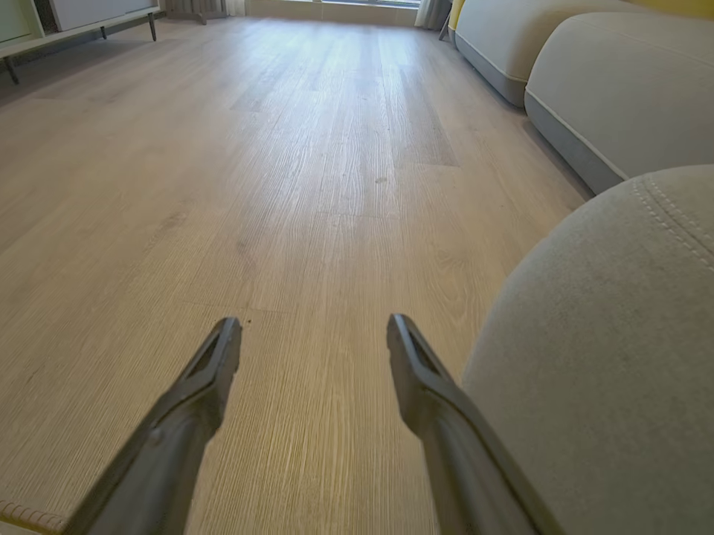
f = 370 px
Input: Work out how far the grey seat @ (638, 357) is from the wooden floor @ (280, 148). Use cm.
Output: 98.6 cm
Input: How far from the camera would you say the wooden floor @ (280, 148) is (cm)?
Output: 102.1 cm
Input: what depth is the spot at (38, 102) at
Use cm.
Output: 115.3 cm
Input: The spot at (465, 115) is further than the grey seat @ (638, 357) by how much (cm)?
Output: 117.1 cm
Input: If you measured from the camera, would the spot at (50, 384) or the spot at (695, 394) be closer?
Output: The spot at (695, 394)
